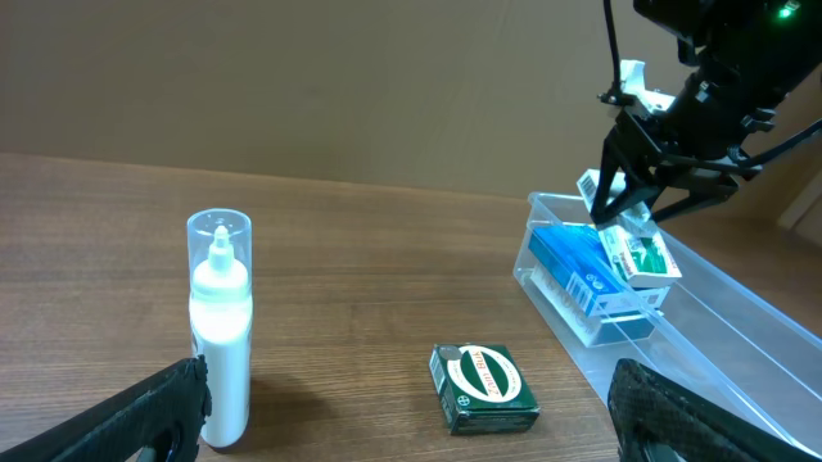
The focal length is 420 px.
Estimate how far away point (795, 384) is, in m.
0.32
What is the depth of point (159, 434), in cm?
7.8
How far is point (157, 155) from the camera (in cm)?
54.6
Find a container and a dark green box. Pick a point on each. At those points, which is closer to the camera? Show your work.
Container: at (723, 345), depth: about 36.7 cm
Dark green box: at (486, 398), depth: about 28.6 cm
Comparison: 28.6 < 36.7
Closer: dark green box
